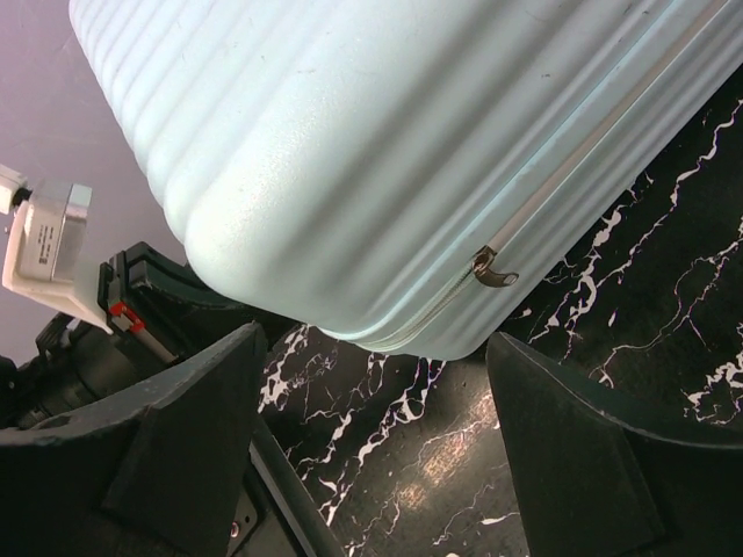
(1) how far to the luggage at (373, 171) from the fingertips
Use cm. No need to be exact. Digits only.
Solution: 7
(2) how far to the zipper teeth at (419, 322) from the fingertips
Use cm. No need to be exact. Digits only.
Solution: 12
